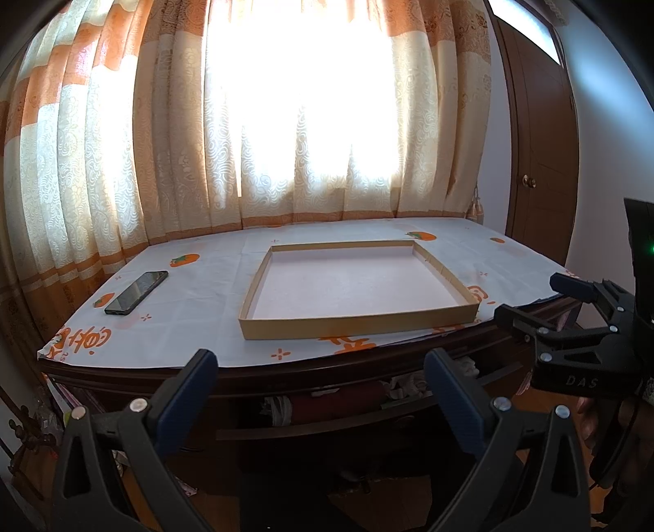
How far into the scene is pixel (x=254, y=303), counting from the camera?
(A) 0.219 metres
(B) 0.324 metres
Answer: (B)
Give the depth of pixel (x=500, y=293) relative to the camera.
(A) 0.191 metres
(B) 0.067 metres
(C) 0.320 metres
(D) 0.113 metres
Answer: (C)
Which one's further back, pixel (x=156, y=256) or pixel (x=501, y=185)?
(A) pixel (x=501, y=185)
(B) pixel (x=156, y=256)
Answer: (A)
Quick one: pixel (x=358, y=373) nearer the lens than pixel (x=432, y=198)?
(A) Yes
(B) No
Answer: (A)
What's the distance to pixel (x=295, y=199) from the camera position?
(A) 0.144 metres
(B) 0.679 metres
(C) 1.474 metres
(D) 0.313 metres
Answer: (B)
